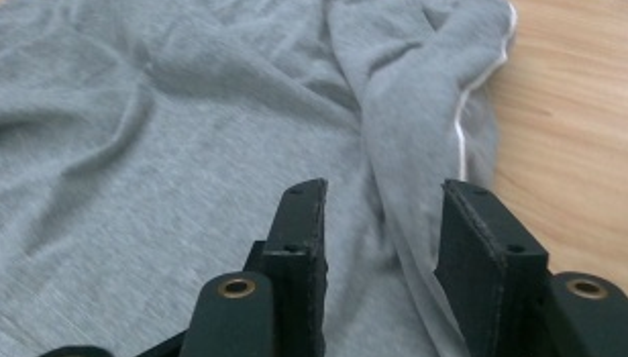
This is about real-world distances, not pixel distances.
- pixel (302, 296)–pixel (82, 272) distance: 17 cm.
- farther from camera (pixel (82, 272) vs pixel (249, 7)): Pixel (249, 7).
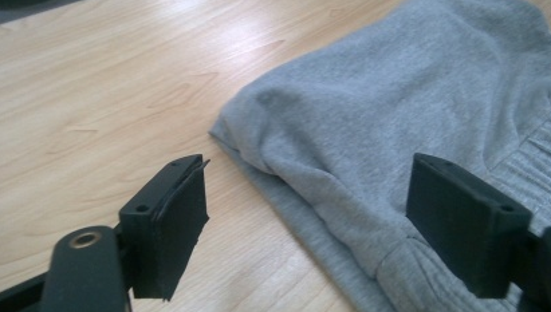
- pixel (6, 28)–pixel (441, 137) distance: 38 cm.
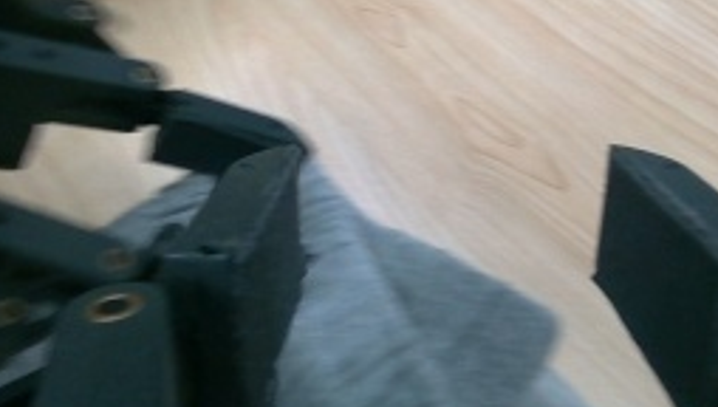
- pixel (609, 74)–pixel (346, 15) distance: 13 cm.
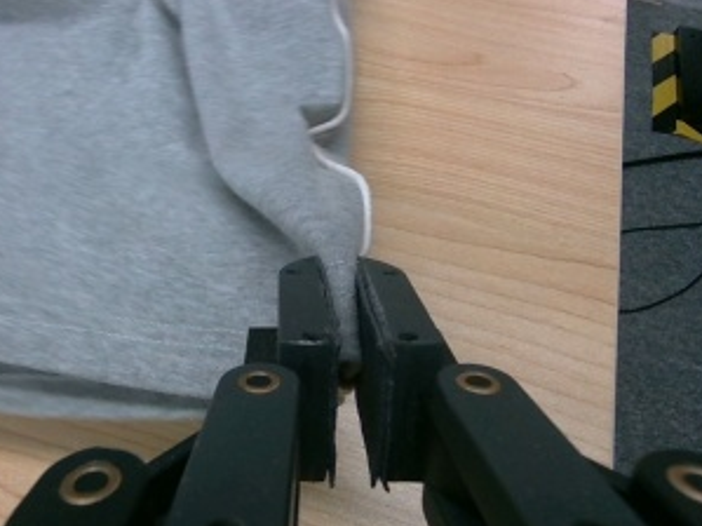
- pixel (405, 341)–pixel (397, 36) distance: 21 cm.
